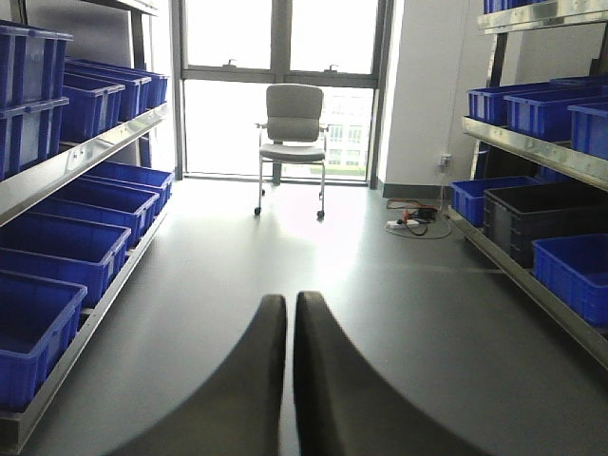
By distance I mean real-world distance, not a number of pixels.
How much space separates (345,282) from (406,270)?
1.194 feet

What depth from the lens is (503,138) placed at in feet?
7.263

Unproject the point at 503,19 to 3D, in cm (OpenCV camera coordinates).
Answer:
(99.8, -90.1, 227.7)

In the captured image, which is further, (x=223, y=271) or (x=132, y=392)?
(x=223, y=271)

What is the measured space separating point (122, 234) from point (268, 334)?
181.6cm

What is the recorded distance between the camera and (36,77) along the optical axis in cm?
103.7

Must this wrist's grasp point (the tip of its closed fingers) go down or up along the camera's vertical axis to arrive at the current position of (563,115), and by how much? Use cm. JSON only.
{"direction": "up", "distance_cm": 38.5}

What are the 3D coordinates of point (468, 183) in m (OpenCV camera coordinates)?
(0.965, -0.130, 2.620)

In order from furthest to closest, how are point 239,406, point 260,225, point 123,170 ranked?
point 260,225 > point 123,170 > point 239,406

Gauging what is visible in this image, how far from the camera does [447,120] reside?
354.9cm

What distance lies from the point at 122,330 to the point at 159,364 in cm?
27.8

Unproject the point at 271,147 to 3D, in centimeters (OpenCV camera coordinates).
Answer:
(-16.7, -42.8, 337.0)

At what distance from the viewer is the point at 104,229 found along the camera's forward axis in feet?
5.829

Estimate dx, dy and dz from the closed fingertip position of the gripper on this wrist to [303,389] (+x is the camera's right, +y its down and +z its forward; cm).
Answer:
(0.2, 0.9, -2.0)

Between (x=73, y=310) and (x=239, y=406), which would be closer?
(x=239, y=406)

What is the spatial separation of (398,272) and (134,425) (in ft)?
4.830

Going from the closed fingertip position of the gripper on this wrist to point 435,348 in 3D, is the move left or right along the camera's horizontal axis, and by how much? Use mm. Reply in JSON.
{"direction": "right", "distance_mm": 528}

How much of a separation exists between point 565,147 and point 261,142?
230.4 centimetres

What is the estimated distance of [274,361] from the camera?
8.4 cm

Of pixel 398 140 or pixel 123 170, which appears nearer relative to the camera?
pixel 123 170

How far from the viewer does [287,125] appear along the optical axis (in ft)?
11.177

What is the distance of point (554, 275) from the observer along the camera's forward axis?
69.42 inches

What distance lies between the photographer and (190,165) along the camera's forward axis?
4.164 meters

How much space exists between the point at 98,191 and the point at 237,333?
994mm

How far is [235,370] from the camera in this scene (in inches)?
3.19

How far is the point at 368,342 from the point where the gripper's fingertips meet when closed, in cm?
176.9

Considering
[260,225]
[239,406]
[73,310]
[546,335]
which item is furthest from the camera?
[260,225]
